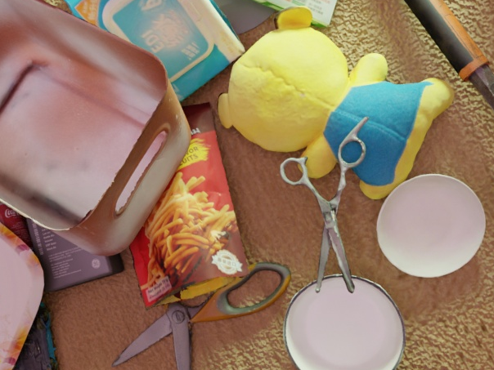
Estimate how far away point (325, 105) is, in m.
0.711
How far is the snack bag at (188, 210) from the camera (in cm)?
80.0
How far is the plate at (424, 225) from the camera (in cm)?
74.4
